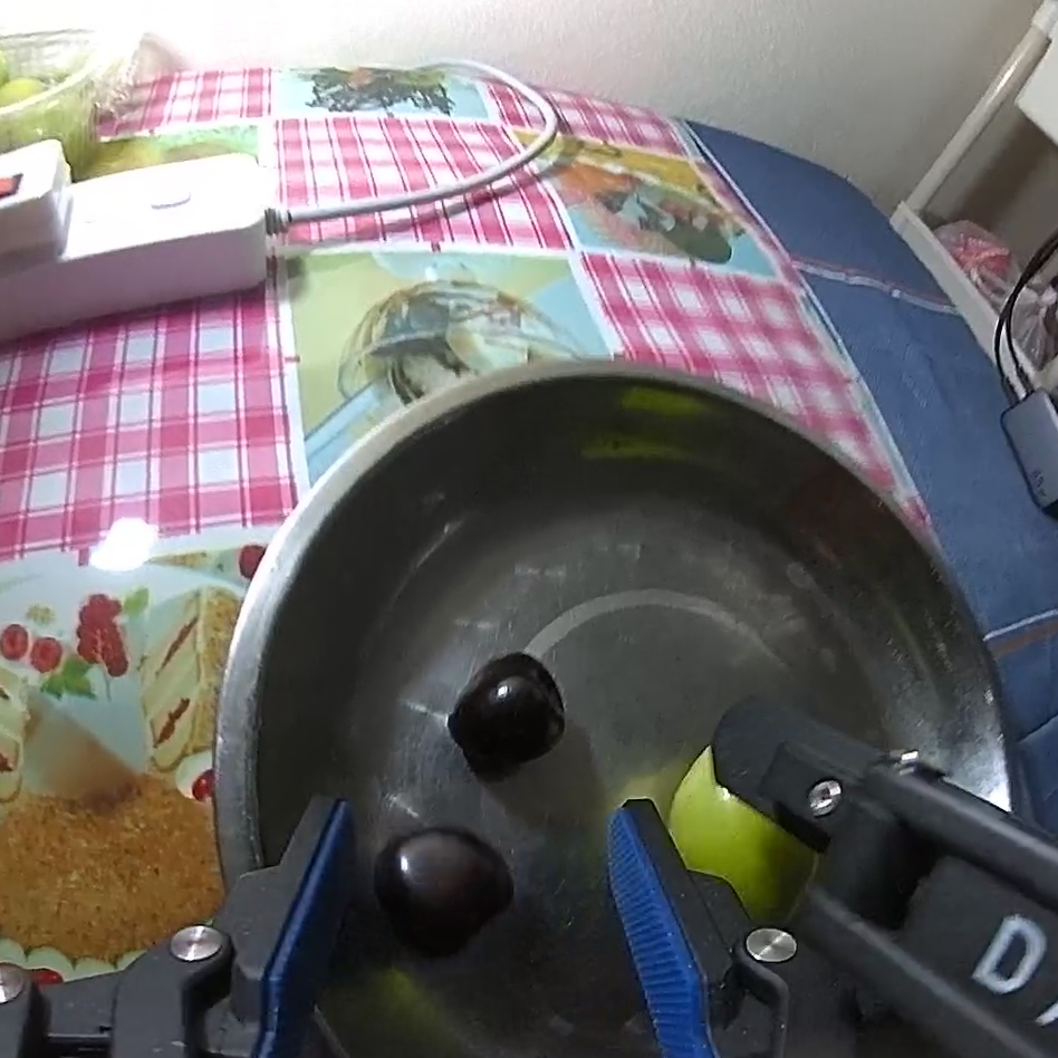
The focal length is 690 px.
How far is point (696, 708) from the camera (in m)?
0.18
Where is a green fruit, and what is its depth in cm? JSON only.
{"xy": [727, 836], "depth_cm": 13.8}
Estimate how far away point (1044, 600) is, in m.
0.26
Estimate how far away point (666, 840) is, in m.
0.10
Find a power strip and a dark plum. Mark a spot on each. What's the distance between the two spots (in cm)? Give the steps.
Power strip: pixel (31, 252), depth ~ 15.5 cm
Dark plum: pixel (503, 721), depth ~ 14.9 cm
Gap in the image plane ~ 19.8 cm
Depth gap = 15.5 - 14.9 = 0.6 cm
Total distance = sqrt(gap in the image plane**2 + depth gap**2) = sqrt(19.8**2 + 0.6**2) = 19.8 cm
